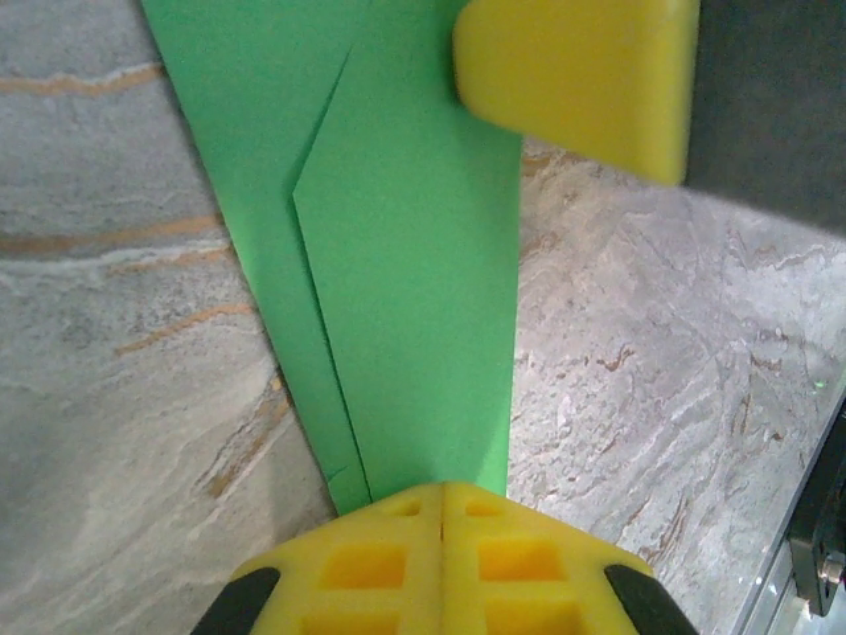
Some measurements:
Along the tool's pointing axis, how far past the tip is the green paper located at x=406, y=195 in cm?
1.3 centimetres.
Tell me the sideways distance I'd have to cover to line up with the green paper located at x=406, y=195. In cm, please.
0.5 centimetres left.
